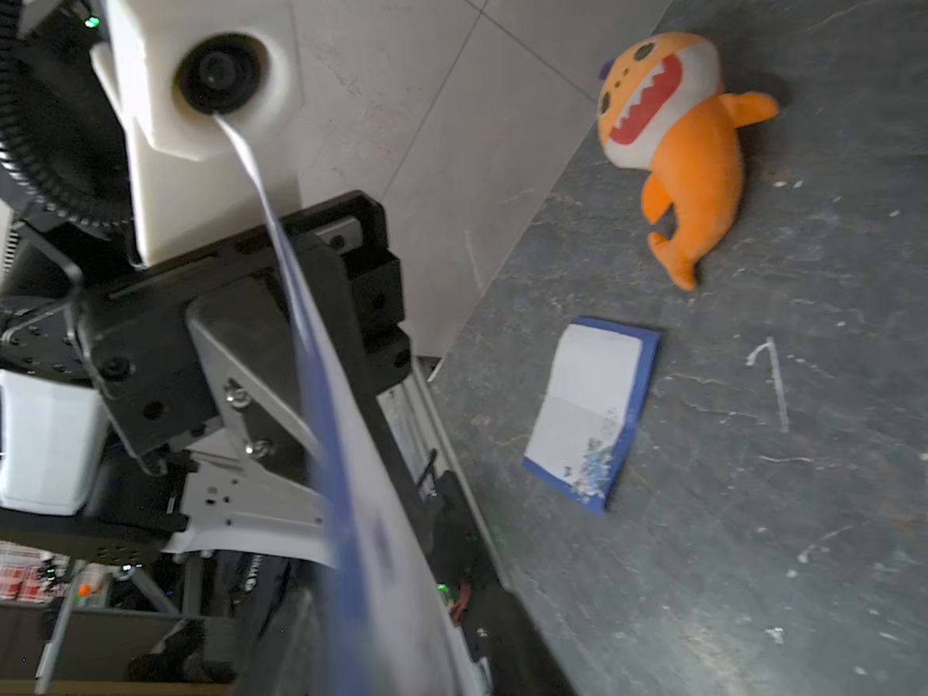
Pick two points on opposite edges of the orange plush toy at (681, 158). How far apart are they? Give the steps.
Actual span ≈ 14.3 cm
Edges: (598, 125), (742, 183)
Span in the image = √((742 − 598)² + (183 − 125)²) = 155 px
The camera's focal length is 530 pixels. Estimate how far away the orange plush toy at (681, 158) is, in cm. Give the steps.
Depth = focal length × actual span ÷ span in the image = 530 × 14.3 ÷ 155 = 48.9 cm
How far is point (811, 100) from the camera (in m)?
0.439
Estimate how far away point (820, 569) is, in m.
0.344
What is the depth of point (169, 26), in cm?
9.6
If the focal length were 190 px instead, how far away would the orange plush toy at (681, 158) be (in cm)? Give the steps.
Depth = focal length × actual span ÷ span in the image = 190 × 14.3 ÷ 155 = 17.5 cm
